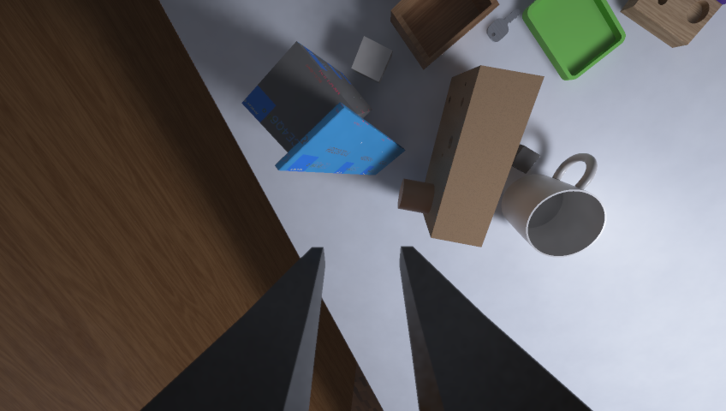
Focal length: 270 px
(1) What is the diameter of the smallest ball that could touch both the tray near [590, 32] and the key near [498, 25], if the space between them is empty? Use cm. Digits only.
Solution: 0.4
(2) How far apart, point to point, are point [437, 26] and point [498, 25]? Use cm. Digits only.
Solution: 7.0
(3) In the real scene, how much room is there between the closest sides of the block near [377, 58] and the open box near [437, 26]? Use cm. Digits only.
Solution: 2.0
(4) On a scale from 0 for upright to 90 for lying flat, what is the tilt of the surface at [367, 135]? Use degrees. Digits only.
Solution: 19
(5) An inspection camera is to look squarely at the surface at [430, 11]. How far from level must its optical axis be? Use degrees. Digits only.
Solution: 90
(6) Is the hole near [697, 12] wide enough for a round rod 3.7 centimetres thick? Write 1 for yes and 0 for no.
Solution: 0
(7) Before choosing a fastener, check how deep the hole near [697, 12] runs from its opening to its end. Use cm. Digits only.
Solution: 0.7
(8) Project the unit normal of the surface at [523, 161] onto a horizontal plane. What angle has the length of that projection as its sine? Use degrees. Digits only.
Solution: 0
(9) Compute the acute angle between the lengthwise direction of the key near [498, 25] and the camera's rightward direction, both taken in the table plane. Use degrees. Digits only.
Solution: 43
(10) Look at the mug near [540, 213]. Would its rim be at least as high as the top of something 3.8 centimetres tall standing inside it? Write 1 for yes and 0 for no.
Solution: 1
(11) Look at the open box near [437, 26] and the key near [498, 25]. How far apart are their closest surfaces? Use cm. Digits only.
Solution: 1.0
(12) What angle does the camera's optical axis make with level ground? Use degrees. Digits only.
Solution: 69
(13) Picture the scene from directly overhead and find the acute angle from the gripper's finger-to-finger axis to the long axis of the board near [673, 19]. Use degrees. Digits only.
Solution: 29
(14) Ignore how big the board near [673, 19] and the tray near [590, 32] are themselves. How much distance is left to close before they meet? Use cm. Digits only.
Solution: 1.3
